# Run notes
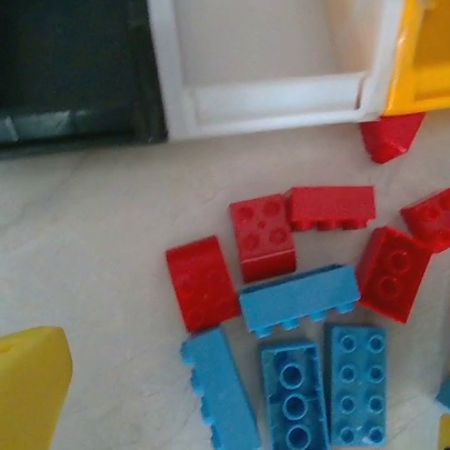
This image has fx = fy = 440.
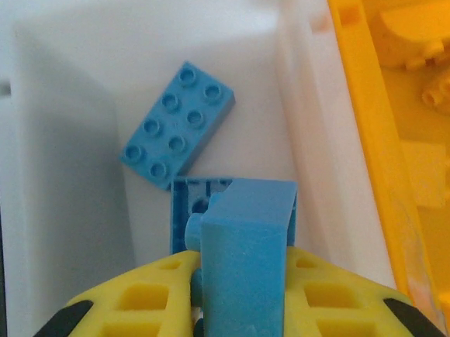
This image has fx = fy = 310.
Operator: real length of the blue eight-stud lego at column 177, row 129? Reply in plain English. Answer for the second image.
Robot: I'd say 6.3 cm.
